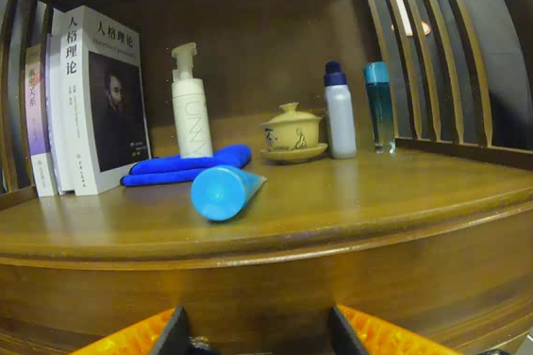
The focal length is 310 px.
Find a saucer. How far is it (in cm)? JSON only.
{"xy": [282, 156], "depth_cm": 36.7}
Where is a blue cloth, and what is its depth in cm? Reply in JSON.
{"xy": [160, 170], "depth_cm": 34.1}
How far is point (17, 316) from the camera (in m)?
0.15
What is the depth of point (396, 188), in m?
0.20
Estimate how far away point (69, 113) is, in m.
0.30
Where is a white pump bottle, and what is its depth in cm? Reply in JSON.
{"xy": [191, 113], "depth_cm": 37.5}
